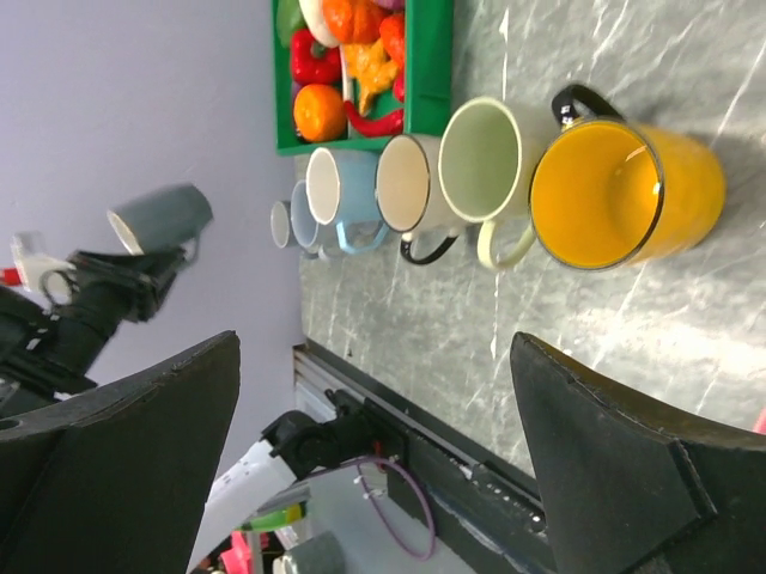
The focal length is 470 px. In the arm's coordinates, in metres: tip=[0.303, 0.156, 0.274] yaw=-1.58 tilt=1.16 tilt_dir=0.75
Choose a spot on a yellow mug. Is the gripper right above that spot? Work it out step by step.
Yellow mug: pixel (624, 191)
Going straight down, the gripper lands at: (747, 279)
Gap right in the image ≈ -0.080 m
Gap up in the image ≈ 0.055 m
Image right, in the arm's axes = (cos(yaw), sin(yaw)) = (cos(-1.58), sin(-1.58)) = (-0.009, -1.000)
Image up, in the arm's axes = (-sin(yaw), cos(yaw)) = (1.000, -0.009)
Move = gap right * image right + gap up * image up = -0.080 * (-0.009, -1.000) + 0.055 * (1.000, -0.009) = (0.056, 0.080) m
Target = tip + move = (0.303, 0.156) + (0.056, 0.080) = (0.359, 0.236) m
Distance to move = sqrt(0.056^2 + 0.080^2) = 0.098 m
Lined up (within 0.02 m)? 0.098 >= 0.02, so no
